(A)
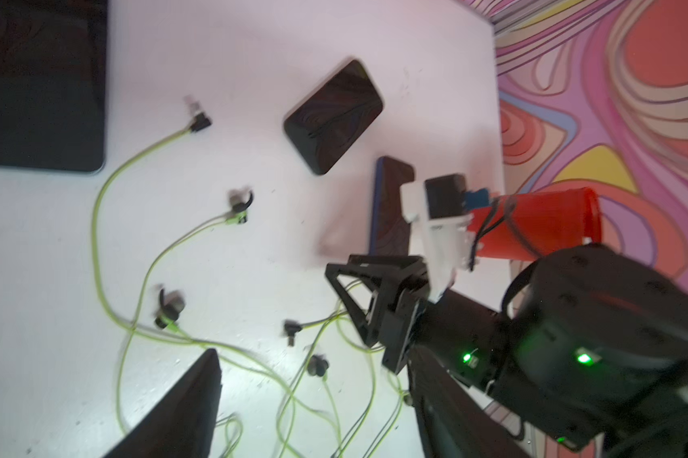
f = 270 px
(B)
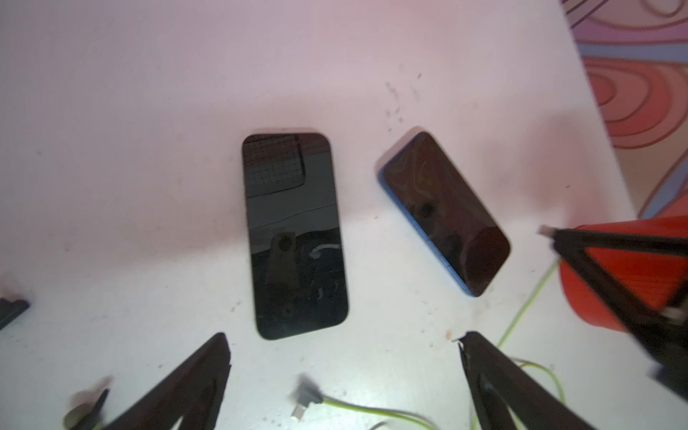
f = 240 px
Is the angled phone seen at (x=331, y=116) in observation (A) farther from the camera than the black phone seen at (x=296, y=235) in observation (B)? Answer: yes
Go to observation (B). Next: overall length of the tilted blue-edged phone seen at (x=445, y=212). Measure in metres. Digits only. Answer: 0.149
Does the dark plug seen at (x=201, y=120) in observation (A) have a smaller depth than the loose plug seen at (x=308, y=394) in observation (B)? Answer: no
